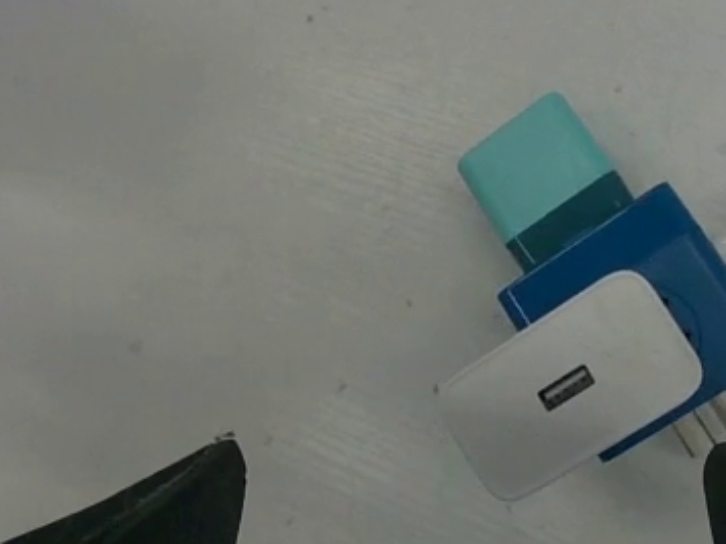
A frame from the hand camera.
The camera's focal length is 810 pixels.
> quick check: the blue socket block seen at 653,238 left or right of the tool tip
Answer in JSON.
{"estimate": "right"}
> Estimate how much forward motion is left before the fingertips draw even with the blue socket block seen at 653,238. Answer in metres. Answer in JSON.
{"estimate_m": 0.087}
